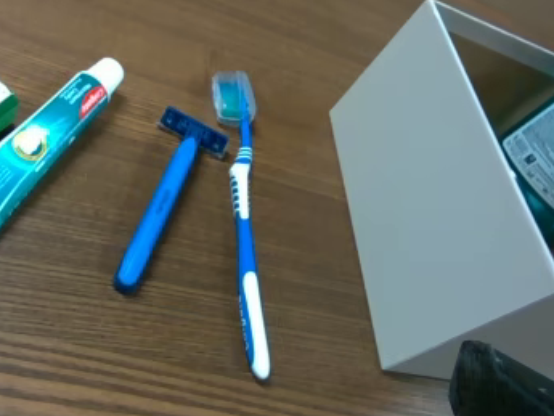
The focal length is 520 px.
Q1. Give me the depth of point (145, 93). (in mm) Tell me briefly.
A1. The distance from the camera to point (145, 93) is 298 mm.

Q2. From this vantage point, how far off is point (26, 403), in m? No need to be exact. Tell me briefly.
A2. Looking through the camera, point (26, 403) is about 0.18 m away.

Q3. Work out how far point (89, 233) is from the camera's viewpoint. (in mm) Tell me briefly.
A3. Point (89, 233) appears at a camera distance of 232 mm.

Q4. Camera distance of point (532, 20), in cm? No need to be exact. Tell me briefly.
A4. Point (532, 20) lies at roughly 70 cm from the camera.

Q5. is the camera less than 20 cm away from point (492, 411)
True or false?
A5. true

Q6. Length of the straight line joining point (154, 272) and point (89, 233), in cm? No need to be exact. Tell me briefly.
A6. Point (154, 272) and point (89, 233) are 4 cm apart.

